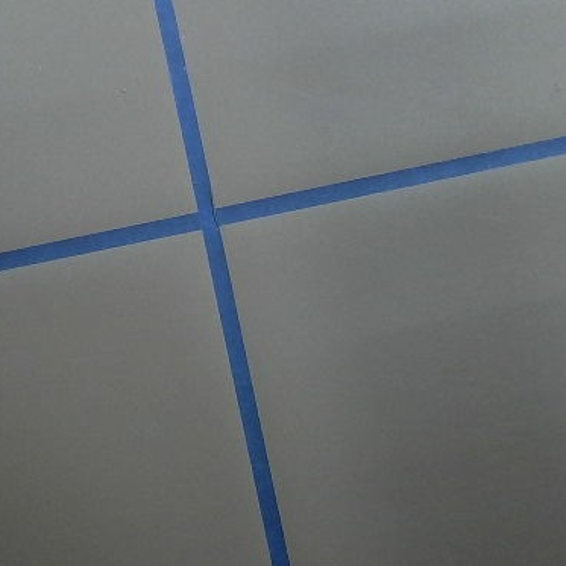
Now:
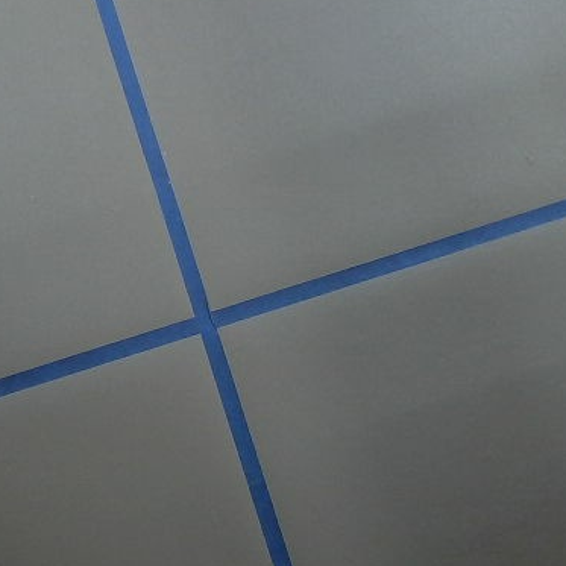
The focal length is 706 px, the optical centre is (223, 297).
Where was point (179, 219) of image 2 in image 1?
[192, 109]
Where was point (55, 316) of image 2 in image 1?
[54, 196]
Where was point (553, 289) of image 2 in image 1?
[563, 221]
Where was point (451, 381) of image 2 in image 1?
[449, 303]
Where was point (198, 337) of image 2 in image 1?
[199, 233]
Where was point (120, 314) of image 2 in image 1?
[122, 201]
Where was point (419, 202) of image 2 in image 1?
[440, 118]
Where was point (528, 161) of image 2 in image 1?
[556, 88]
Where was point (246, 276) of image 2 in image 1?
[254, 176]
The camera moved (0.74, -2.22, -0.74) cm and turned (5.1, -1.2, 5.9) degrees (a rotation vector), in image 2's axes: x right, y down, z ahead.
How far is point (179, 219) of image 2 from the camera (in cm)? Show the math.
Same point in image 1: (192, 109)
Lens distortion: small
Without the rotation = (192, 109) rotated by (-5.1, 1.2, -5.9) degrees = (192, 178)
Parallax in y = 178 - 219 = -41 px
Pixels from centre = 178 - 297 = -119 px
Depth = (focal length * move down - pixels from centre * move ahead) / parallax = (706 * (-2.22) - (-119) * (-0.74)) / (-41) = (-1567.32 - 88.06) / (-41) = -1655.38 / (-41) = 40.4 cm
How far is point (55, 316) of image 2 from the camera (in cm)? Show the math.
Same point in image 1: (54, 196)
Lens distortion: small
Without the rotation = (54, 196) rotated by (-5.1, 1.2, -5.9) degrees = (65, 277)
Parallax in y = 277 - 316 = -39 px
Pixels from centre = 277 - 297 = -20 px
Depth = (focal length * move down - pixels from centre * move ahead) / parallax = (706 * (-2.22) - (-20) * (-0.74)) / (-39) = (-1567.32 - 14.8) / (-39) = -1582.12 / (-39) = 40.6 cm
